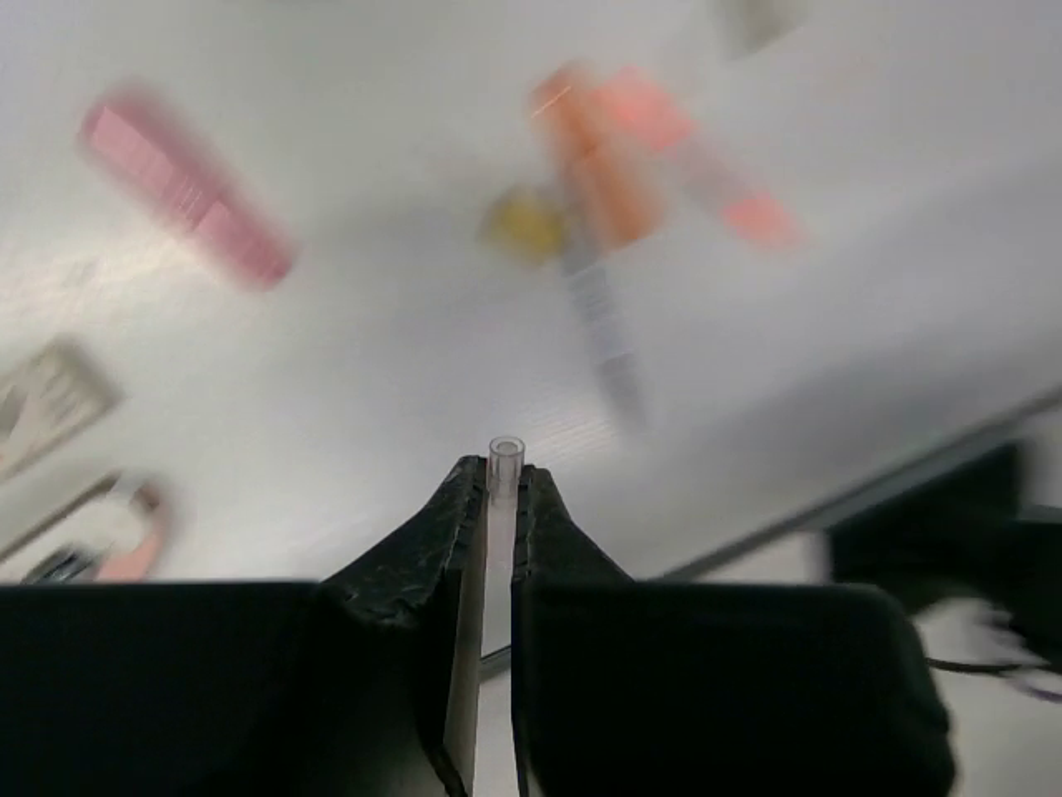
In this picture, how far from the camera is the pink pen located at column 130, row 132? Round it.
0.24 meters
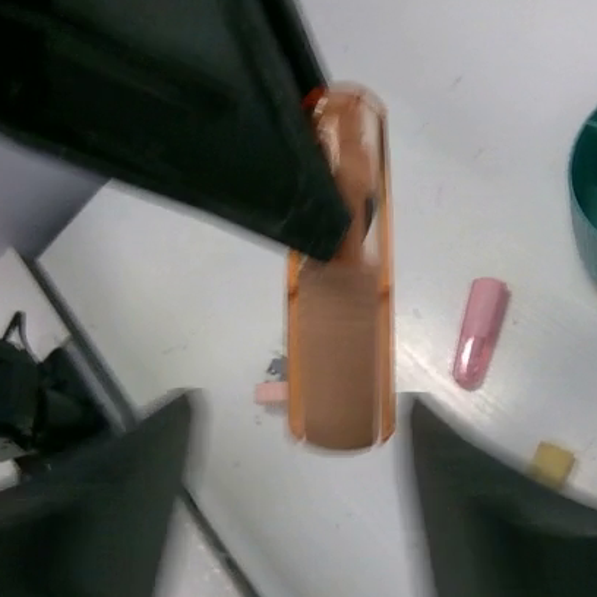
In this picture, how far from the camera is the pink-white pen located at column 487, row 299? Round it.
0.44 meters
